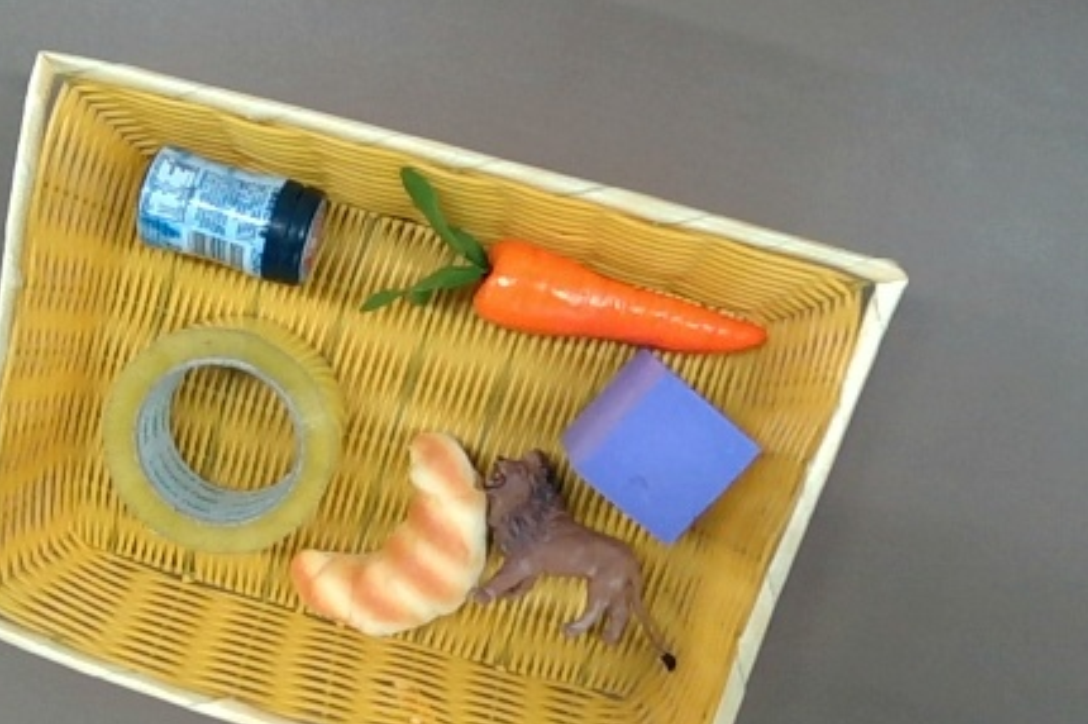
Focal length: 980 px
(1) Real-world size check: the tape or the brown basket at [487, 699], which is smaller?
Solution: The tape.
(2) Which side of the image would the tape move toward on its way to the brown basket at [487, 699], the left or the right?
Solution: Right.
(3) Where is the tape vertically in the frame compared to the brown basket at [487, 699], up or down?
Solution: Up.
